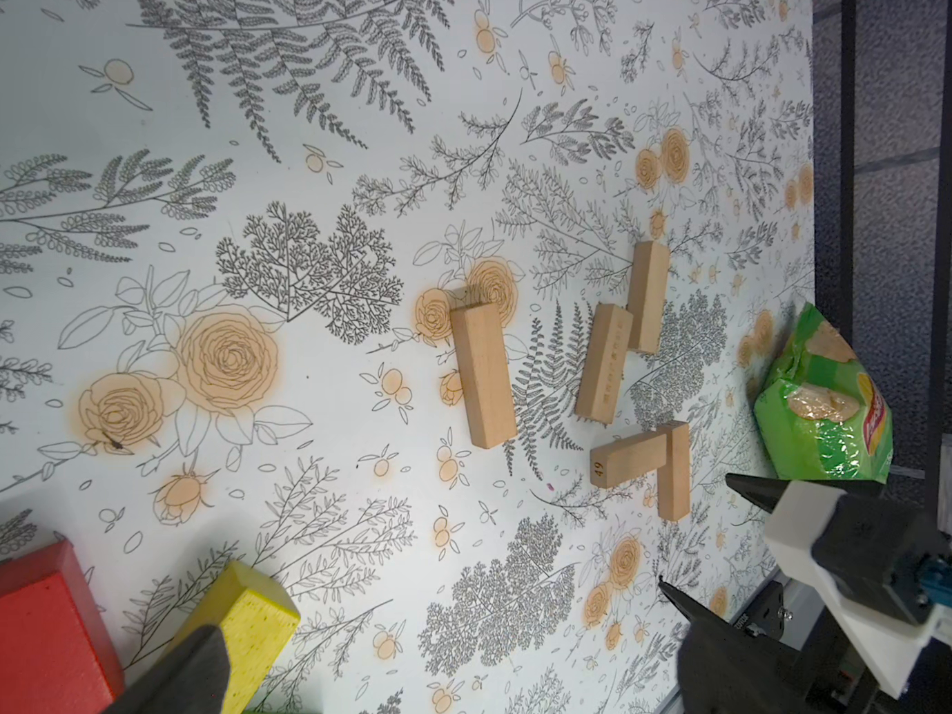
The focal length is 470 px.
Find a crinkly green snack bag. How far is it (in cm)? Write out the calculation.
Pixel: (817, 400)
Edges: (763, 390), (879, 394)
Span in pixels = sqrt((879 - 763)^2 + (394 - 390)^2) = 116 px
Real span: about 11.2 cm
Distance from the camera = focal length * real span / span in pixels = 470 * 11.2 / 116 = 45.4 cm
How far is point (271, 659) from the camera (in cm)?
18.8
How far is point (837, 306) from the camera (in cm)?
59.8
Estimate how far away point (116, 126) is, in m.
0.169
